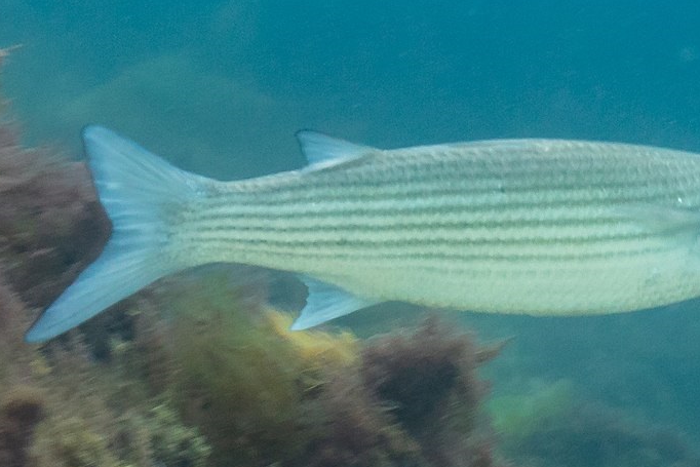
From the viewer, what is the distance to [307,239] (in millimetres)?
3467

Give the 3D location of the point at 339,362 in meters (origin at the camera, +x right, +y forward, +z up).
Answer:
(-0.04, 3.94, -0.65)

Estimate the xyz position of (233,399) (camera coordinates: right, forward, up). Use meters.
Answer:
(-0.49, 3.41, -0.71)

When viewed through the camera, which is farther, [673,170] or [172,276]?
[172,276]

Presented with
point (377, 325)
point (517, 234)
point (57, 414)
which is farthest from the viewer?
point (377, 325)

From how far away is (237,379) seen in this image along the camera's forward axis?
136 inches

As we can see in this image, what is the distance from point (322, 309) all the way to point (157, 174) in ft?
3.00

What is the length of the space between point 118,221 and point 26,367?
2.21 feet

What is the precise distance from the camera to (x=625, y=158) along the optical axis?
340 centimetres

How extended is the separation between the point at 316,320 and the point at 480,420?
48.2 inches

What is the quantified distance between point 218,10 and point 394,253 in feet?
88.3

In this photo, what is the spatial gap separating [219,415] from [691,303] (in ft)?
47.7

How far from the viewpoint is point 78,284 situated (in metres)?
2.93

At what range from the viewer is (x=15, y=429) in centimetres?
244

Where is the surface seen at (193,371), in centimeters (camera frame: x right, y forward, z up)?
(-67, 349, -60)

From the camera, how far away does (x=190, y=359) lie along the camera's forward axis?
350 centimetres

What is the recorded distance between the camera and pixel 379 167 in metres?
3.45

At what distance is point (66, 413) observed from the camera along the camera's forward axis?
2.74 meters

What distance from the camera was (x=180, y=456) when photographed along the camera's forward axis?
3142mm

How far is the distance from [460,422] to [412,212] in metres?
1.24

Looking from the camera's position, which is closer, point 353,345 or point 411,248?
point 411,248

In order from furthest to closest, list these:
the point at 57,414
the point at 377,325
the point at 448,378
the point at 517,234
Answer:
the point at 377,325, the point at 448,378, the point at 517,234, the point at 57,414
